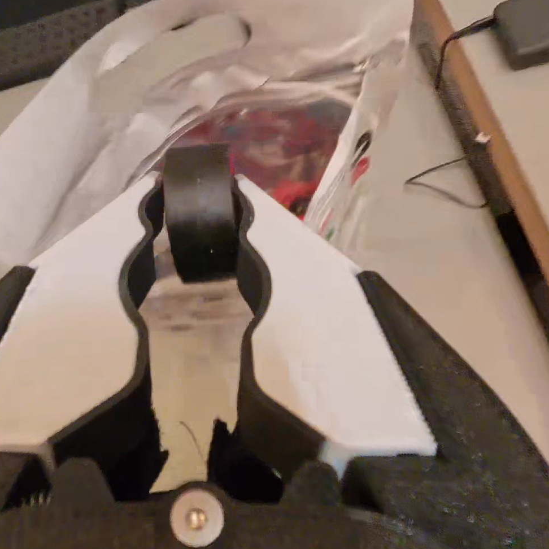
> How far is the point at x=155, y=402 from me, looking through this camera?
around 16.0 inches
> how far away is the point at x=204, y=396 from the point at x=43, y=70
around 18.4 inches
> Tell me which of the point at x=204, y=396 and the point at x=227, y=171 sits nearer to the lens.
the point at x=227, y=171
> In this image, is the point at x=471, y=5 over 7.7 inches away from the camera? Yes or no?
yes
